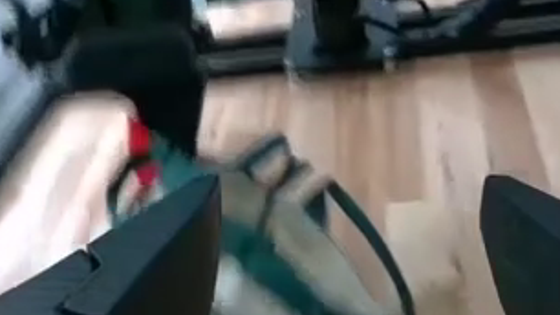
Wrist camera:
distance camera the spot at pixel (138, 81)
Roughly 0.299 meters

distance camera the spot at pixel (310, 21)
Roughly 0.708 meters

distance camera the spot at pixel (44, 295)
Roughly 0.066 meters

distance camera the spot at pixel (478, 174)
Roughly 0.508 meters

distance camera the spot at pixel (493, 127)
Roughly 0.545 meters

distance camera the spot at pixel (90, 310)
Roughly 0.063 meters

